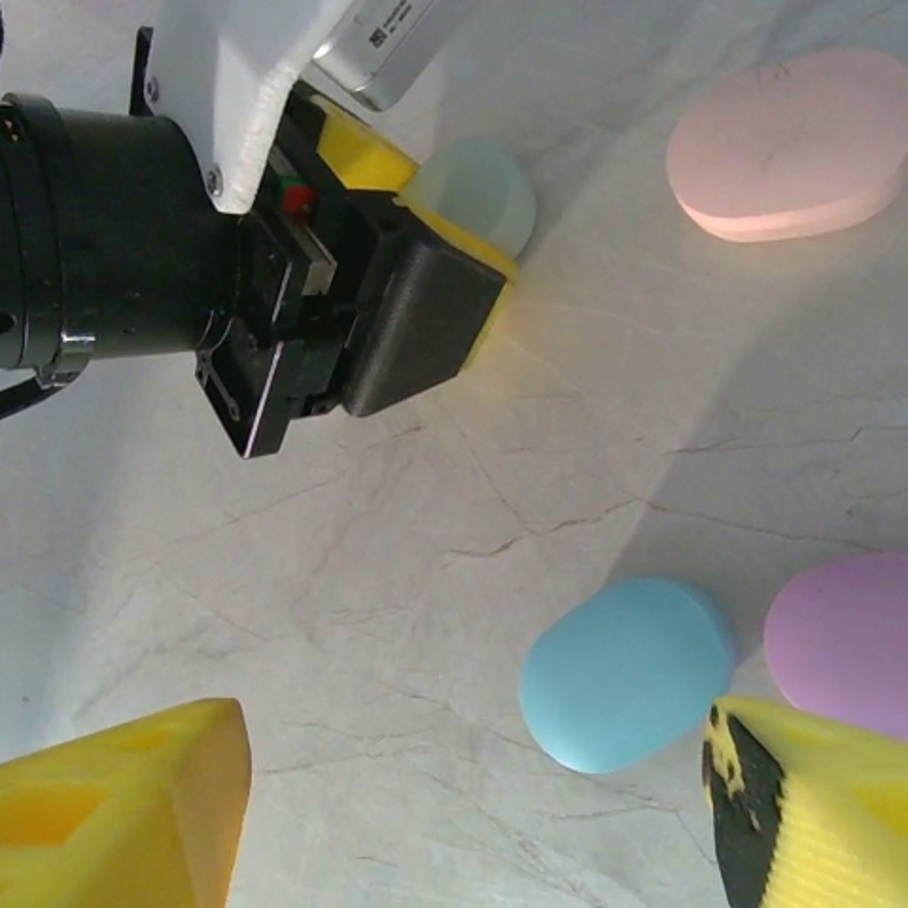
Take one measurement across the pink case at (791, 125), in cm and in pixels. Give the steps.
Physical size ≈ 4.4 cm
Endpoints: (775, 65), (821, 233)
Size in the image = √((821 - 775)² + (233 - 65)²) = 174 px
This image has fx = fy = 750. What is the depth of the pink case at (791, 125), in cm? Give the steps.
Depth = focal length · physical size / size in the image = 750 · 4.4 / 174 = 19.0 cm
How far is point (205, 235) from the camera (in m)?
0.168
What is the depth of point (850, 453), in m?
0.190
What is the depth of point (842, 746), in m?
0.074
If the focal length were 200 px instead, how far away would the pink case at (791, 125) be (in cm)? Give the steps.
Depth = focal length · physical size / size in the image = 200 · 4.4 / 174 = 5.1 cm
